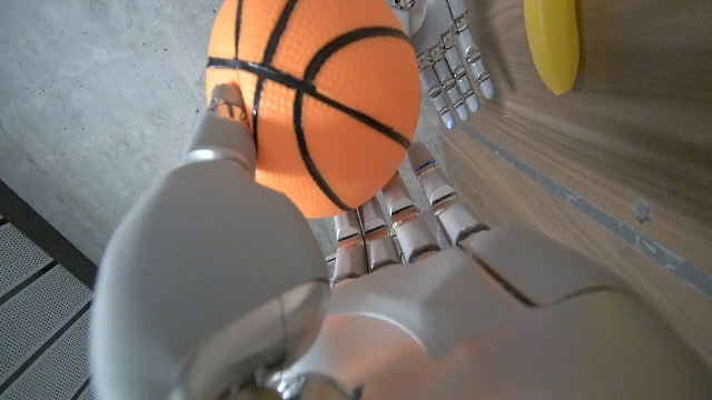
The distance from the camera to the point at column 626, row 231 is 0.24 m.
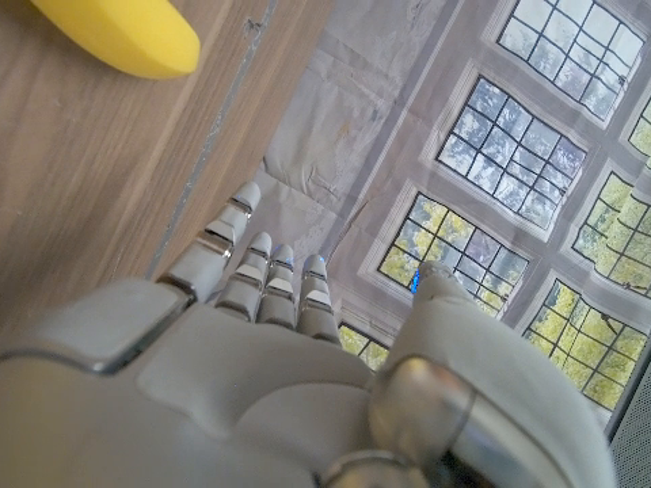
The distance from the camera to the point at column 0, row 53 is 0.10 m.
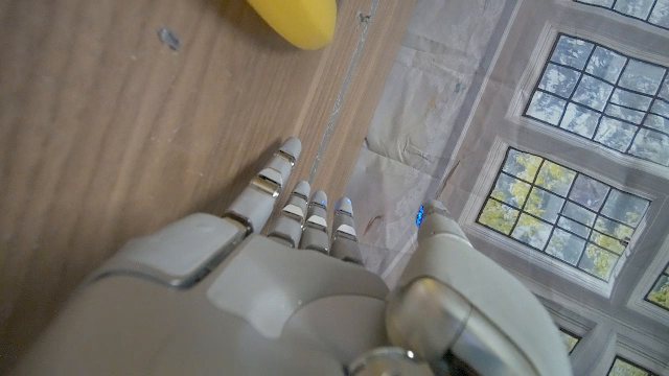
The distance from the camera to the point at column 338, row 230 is 0.14 m.
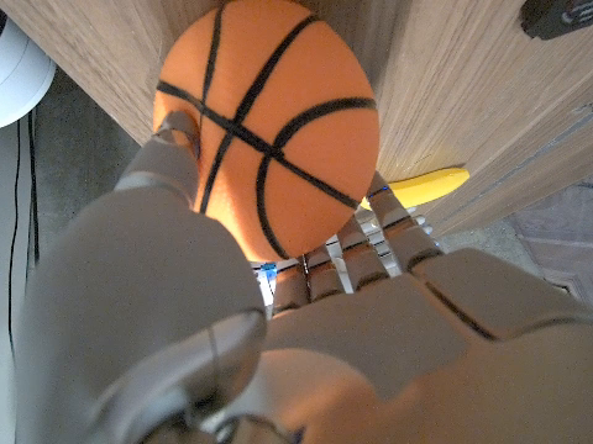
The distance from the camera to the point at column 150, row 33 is 0.14 m.
